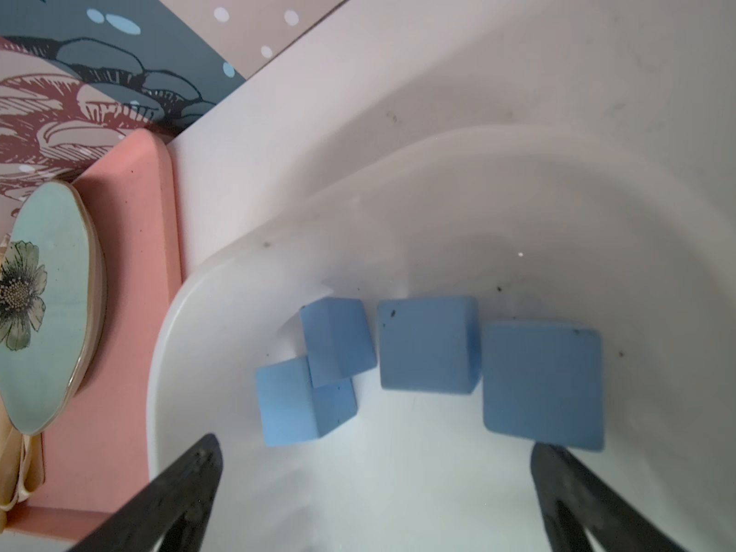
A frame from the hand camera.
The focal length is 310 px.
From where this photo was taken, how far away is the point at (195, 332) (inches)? Maybe 4.6 inches.
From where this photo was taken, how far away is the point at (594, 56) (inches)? Maybe 4.4 inches.
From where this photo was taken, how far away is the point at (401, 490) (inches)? Maybe 5.2 inches.
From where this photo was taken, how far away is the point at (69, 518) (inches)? Maybe 10.3 inches.
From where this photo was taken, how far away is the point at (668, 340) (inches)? Maybe 3.7 inches.
